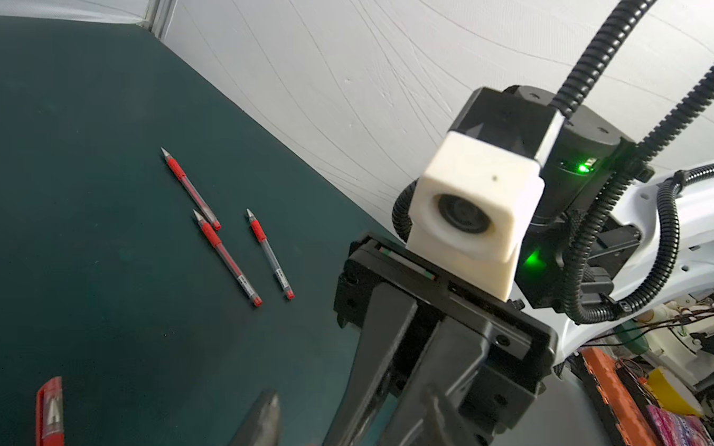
Prompt: Compared to pixel column 125, row 230, how much farther from the lens is pixel column 11, row 65? Answer in a sentence.
Response: My estimate is 54mm.

Prompt: Distance of pixel column 119, row 30 from the lens? Answer in a sentence.
Response: Pixel column 119, row 30 sits about 592mm away.

Prompt: Determine whether pixel column 342, row 445 is located at a distance greater than 60mm from the camera. Return a boolean.
Response: True

Prompt: Could you check if pixel column 420, row 126 is closer to the camera than 300mm? Return a boolean.
Response: False

